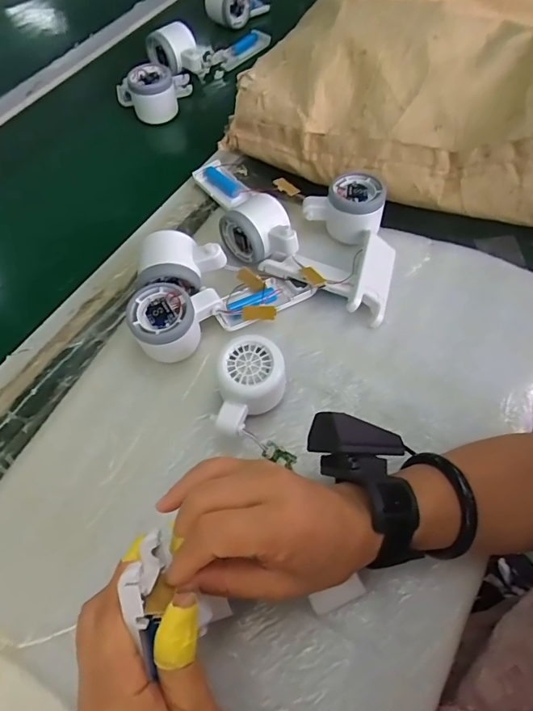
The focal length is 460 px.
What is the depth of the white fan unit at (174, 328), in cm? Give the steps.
Endpoints: (126, 309), (223, 309)
True size ≈ 8.9 cm
Size in pixels = 223 − 126 = 97 px
Depth = focal length × true size ÷ size in pixels = 460 × 8.9 ÷ 97 = 42.2 cm
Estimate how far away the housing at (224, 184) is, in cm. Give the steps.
Endpoints: (201, 166), (243, 202)
True size ≈ 6.5 cm
Size in pixels = √((243 − 201)² + (202 − 166)²) = 55 px
Depth = focal length × true size ÷ size in pixels = 460 × 6.5 ÷ 55 = 54.4 cm
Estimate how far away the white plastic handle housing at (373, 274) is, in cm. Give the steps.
Endpoints: (373, 232), (351, 312)
True size ≈ 8.2 cm
Size in pixels = √((373 − 351)² + (312 − 232)²) = 83 px
Depth = focal length × true size ÷ size in pixels = 460 × 8.2 ÷ 83 = 45.4 cm
